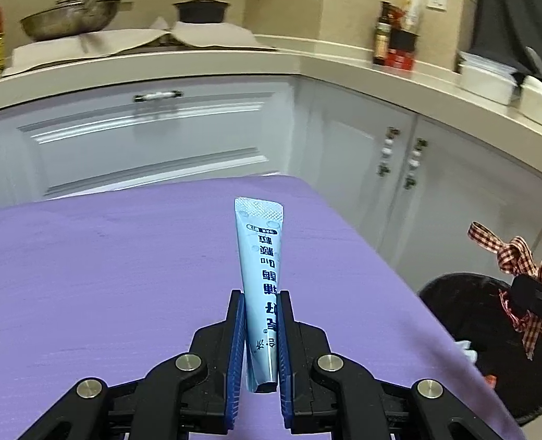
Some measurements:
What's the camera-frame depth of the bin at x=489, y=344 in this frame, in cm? 45.5
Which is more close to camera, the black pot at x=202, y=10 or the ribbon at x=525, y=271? ribbon
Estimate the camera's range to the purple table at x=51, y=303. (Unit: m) 0.250
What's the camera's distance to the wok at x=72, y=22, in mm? 607
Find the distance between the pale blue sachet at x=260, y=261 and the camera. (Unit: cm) 12.3
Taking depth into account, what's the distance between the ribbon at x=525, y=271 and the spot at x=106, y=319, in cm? 32.7
